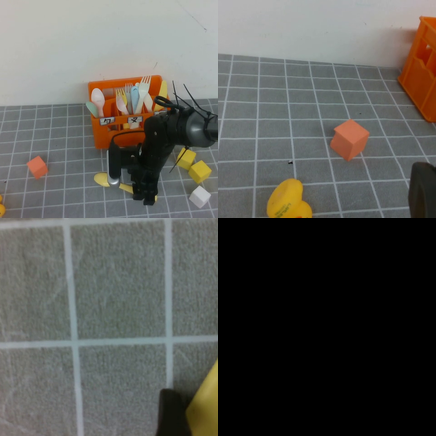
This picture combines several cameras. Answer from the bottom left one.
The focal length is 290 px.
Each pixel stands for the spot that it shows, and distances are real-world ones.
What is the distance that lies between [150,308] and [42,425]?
0.07 meters

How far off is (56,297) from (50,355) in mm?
26

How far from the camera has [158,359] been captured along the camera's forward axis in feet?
0.42

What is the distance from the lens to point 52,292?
0.411ft

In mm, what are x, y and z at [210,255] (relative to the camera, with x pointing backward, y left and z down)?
(-120, -41, -29)

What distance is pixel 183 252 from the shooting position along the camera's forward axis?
0.12 metres

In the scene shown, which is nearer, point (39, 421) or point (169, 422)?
point (169, 422)

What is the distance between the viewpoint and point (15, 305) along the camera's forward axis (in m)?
0.13

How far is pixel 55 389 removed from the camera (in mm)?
131

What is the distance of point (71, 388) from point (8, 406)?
3.0 cm

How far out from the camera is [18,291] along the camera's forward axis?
0.413 feet

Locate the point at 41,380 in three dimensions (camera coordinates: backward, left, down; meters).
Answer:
(-0.131, 0.030, 0.024)

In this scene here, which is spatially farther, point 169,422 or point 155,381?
point 155,381

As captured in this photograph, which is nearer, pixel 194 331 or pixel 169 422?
pixel 169 422

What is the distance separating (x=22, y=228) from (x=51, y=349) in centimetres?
5.2

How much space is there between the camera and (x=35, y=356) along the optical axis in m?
0.13

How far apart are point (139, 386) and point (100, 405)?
20 millimetres

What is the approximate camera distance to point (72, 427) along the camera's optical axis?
133mm

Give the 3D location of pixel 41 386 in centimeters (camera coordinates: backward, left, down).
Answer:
(-13.1, 3.0, 2.7)

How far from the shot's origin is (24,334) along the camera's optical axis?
0.421ft
